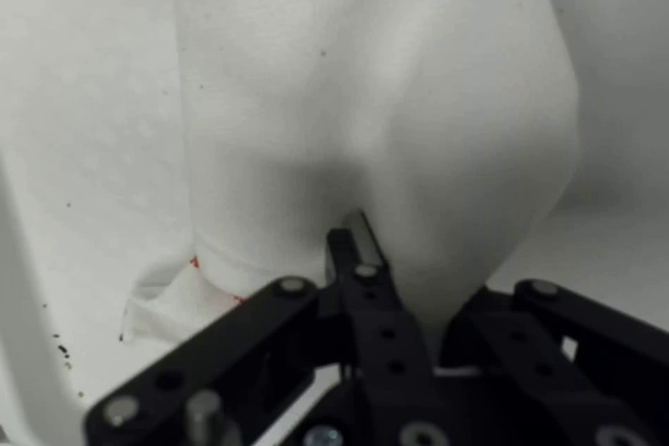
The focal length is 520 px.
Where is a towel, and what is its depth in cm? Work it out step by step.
Location: (269, 66)
Edges: (187, 144), (578, 144)
Apparent size = 578 - 187 = 391 px
True size ≈ 12.0 cm
Depth = focal length * true size / apparent size = 520 * 12.0 / 391 = 16.0 cm
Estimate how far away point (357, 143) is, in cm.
15.9
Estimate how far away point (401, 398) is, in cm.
7.9
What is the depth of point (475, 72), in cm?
13.1
